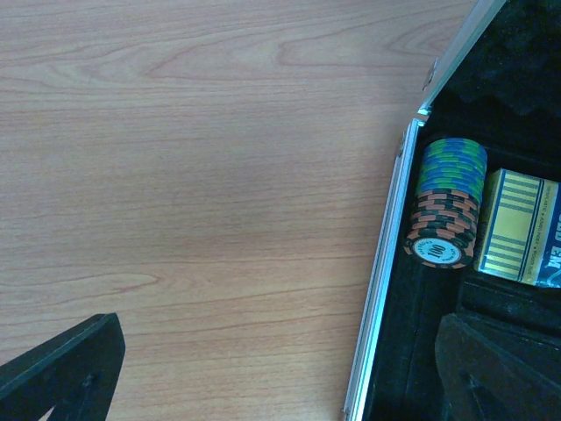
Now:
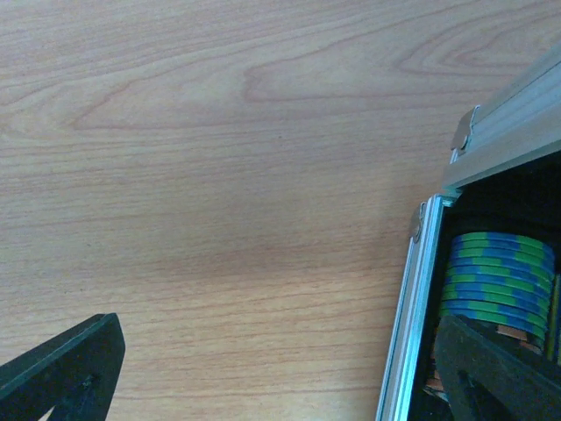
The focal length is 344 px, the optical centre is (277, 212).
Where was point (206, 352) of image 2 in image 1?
[250, 231]
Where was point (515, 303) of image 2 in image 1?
[462, 176]
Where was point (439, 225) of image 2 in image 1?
[415, 140]
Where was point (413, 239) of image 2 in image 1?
[398, 155]
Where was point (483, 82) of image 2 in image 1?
hidden
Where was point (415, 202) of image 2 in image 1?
[399, 134]
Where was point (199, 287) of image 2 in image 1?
[245, 187]
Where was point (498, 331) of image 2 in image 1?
[451, 193]
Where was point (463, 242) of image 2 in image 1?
[431, 147]
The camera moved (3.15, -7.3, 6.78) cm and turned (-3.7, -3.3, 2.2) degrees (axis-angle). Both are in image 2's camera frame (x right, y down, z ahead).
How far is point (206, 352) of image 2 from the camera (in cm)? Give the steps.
In image 1: (250, 231)
Lens distortion: small
Corrected for the turn = (250, 231) rotated by (3.7, 3.3, -2.2) degrees = (270, 209)
Shift in y = 209 - 352 = -143 px
Pixels from centre = 209 - 212 = -3 px
Depth = (focal length * move down - pixels from centre * move ahead) / shift = (344 * (-7.3) - (-3) * 6.78) / (-143) = (-2511.2 - (-20.34)) / (-143) = -2490.86 / (-143) = 17.4 cm
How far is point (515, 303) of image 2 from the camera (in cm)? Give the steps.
In image 1: (462, 176)
Lens distortion: small
Corrected for the turn = (462, 176) rotated by (3.7, 3.3, -2.2) degrees = (488, 144)
Shift in y = 144 - 303 = -159 px
Pixels from centre = 144 - 212 = -68 px
Depth = (focal length * move down - pixels from centre * move ahead) / shift = (344 * (-7.3) - (-68) * 6.78) / (-159) = (-2511.2 - (-461.04)) / (-159) = -2050.16 / (-159) = 12.9 cm
